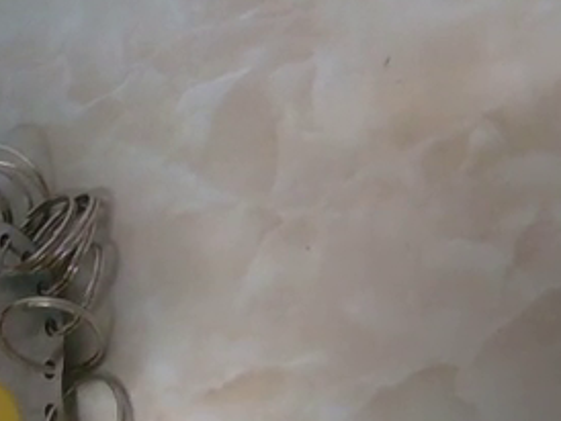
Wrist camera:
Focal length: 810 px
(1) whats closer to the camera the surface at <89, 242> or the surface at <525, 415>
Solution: the surface at <525, 415>
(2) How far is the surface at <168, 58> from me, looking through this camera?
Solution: approx. 19.3cm
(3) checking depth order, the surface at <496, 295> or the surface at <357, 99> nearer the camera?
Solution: the surface at <496, 295>
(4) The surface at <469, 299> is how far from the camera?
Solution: approx. 13.3cm
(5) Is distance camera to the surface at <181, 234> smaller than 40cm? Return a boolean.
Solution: true
